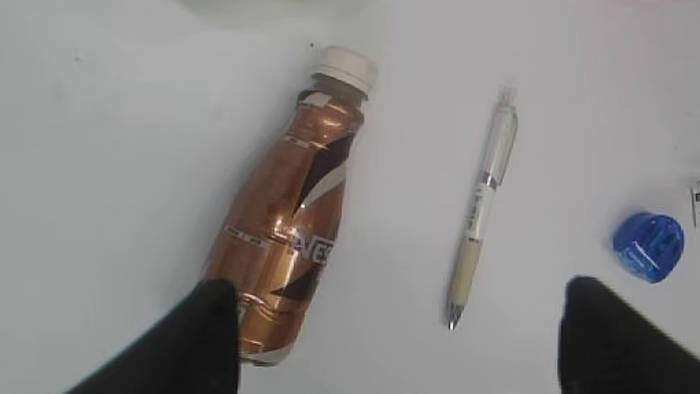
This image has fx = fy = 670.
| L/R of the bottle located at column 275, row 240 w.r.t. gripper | left |
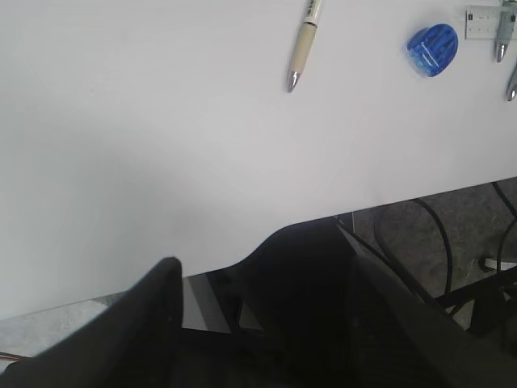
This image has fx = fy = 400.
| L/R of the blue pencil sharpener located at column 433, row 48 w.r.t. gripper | right |
